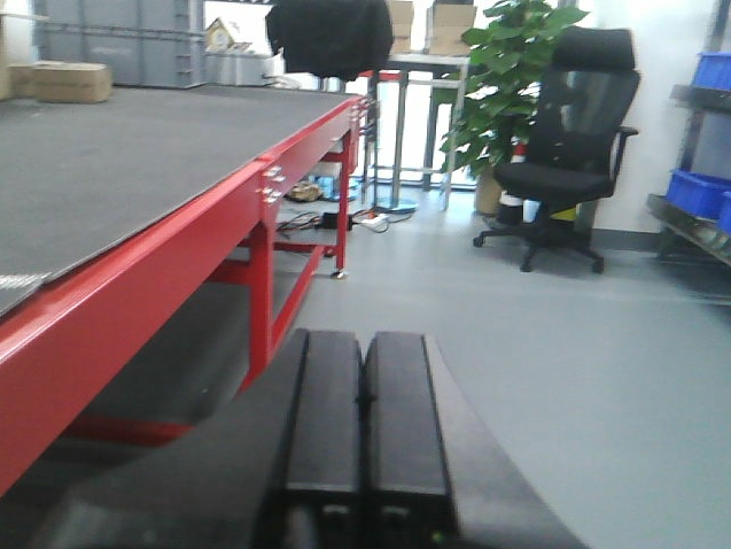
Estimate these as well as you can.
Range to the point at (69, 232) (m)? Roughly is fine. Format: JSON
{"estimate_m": 0.57}
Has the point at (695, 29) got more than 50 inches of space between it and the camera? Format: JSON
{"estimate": true}
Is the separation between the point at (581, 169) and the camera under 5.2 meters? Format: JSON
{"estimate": true}
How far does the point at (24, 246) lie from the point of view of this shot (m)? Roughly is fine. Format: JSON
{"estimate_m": 0.48}
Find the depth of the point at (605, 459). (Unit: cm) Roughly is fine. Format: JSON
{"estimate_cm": 150}
